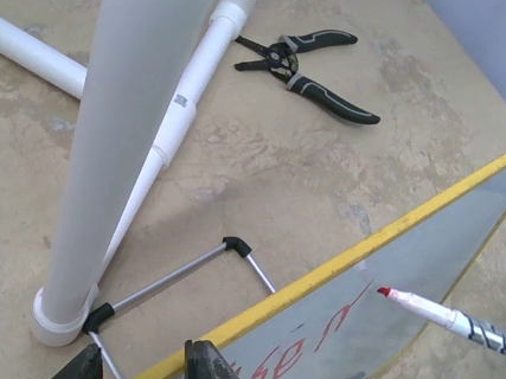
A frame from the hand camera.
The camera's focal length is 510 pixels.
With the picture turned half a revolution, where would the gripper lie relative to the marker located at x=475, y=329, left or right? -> Right.
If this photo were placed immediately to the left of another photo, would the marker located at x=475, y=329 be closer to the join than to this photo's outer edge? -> Yes.
